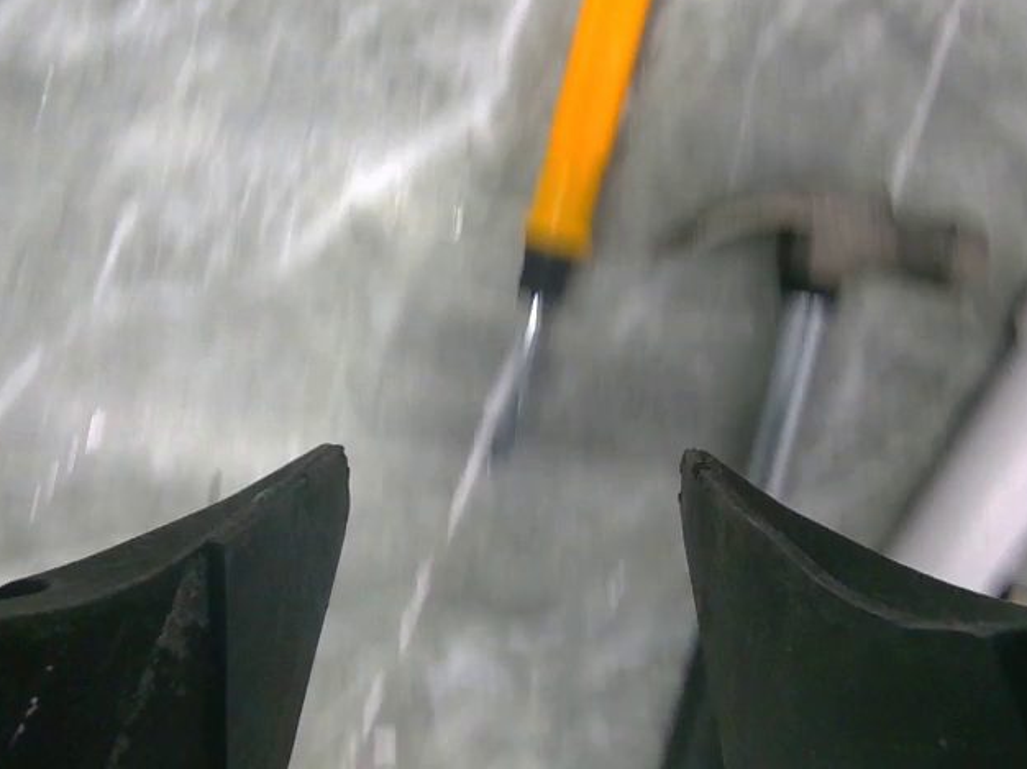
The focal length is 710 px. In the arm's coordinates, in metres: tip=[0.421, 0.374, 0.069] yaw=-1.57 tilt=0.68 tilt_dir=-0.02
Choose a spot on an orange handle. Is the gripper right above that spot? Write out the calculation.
Orange handle: at (576, 163)
Going straight down, the gripper lands at: (518, 406)
Gap right in the picture: about 0.015 m
Gap up in the picture: about 0.064 m
Picture right, in the arm's axes = (cos(yaw), sin(yaw)) = (cos(-1.57), sin(-1.57)) = (0.001, -1.000)
Picture up, in the arm's axes = (-sin(yaw), cos(yaw)) = (1.000, 0.001)
Move = gap right * picture right + gap up * picture up = 0.015 * (0.001, -1.000) + 0.064 * (1.000, 0.001) = (0.064, -0.015) m
New position = tip + move = (0.421, 0.374) + (0.064, -0.015) = (0.485, 0.359) m
Distance to move = sqrt(0.064^2 + (-0.015)^2) = 0.066 m
Lined up (within 0.02 m)? 0.066 >= 0.02, so no
